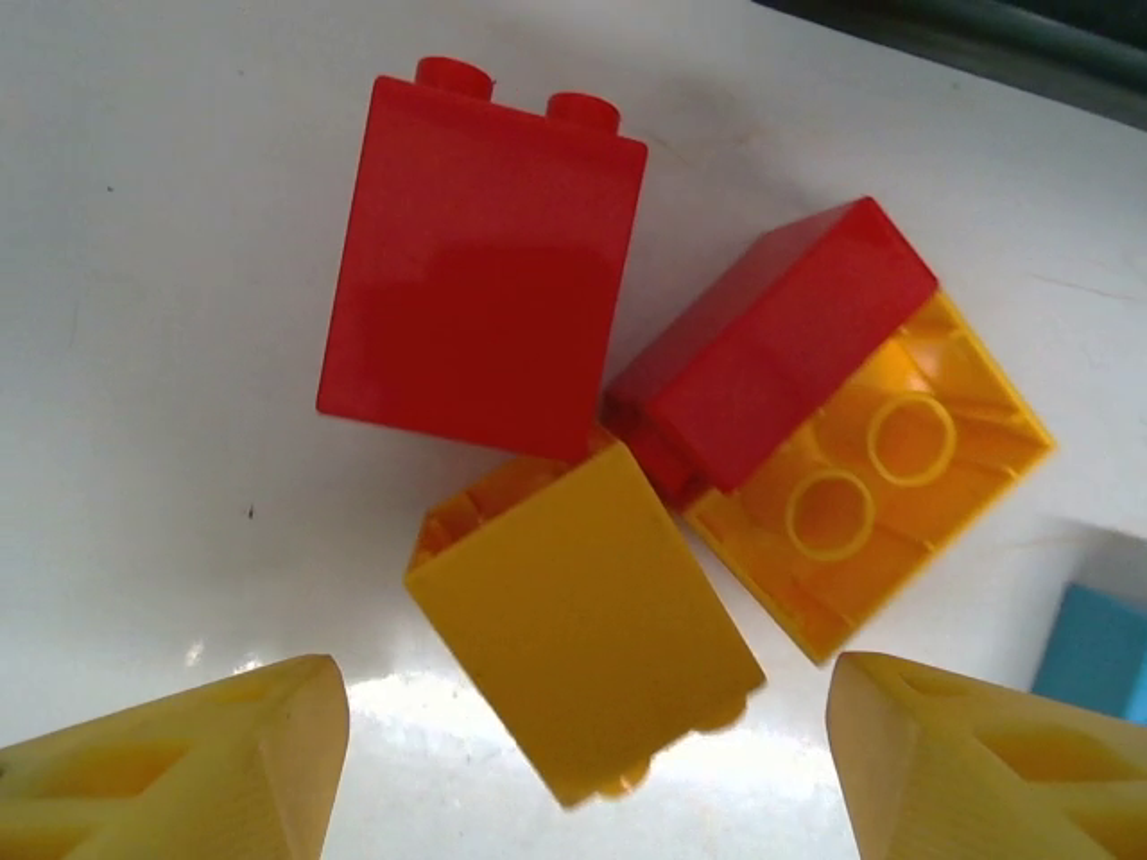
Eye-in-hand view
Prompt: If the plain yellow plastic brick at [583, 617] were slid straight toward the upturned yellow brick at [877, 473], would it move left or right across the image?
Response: Right.

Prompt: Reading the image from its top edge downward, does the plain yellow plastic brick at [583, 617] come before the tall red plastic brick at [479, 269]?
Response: No.

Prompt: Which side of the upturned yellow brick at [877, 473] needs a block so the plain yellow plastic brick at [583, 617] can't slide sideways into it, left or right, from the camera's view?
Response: Left.

